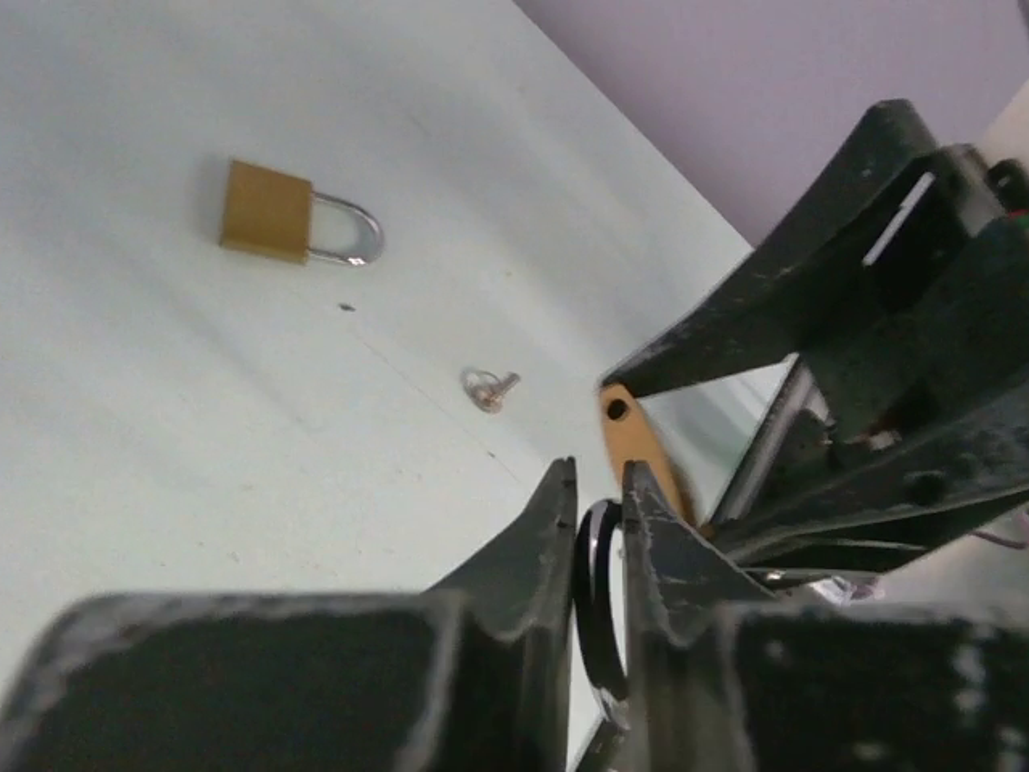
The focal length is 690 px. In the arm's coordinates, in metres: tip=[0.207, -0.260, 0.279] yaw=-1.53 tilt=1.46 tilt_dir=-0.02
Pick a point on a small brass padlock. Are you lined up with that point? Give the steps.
Small brass padlock: at (267, 208)
Where the gripper would land if it went straight down: (321, 679)
Gap right in the picture ≈ -0.096 m
Gap up in the picture ≈ 0.266 m
Picture right, in the arm's axes = (cos(yaw), sin(yaw)) = (cos(-1.53), sin(-1.53)) = (0.041, -0.999)
Picture up, in the arm's axes = (-sin(yaw), cos(yaw)) = (0.999, 0.041)
Move = gap right × picture right + gap up × picture up = -0.096 × (0.041, -0.999) + 0.266 × (0.999, 0.041) = (0.262, 0.107) m
Goal = tip + move = (0.207, -0.260) + (0.262, 0.107) = (0.469, -0.153) m
Distance to move = √(0.262² + 0.107²) = 0.283 m
Lined up (within 0.02 m)? 0.283 ≥ 0.02, so no
